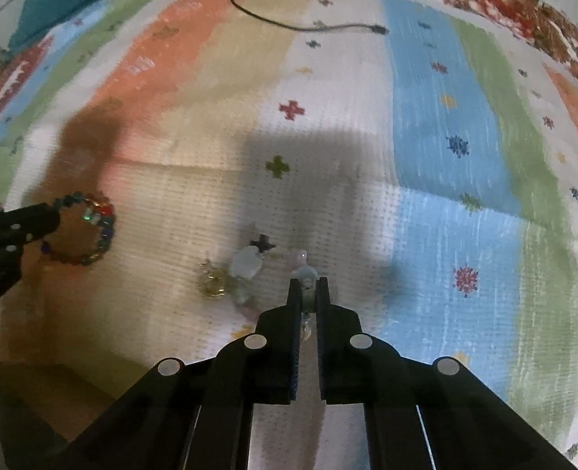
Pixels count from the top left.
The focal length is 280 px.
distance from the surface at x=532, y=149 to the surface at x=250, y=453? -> approximately 36.9 centimeters
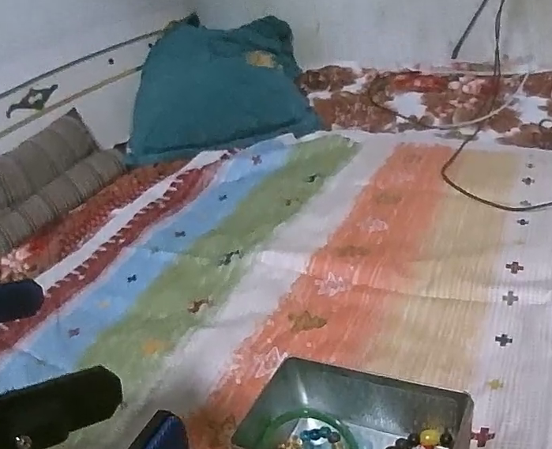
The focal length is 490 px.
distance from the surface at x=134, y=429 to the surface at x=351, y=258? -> approximately 30.9 centimeters
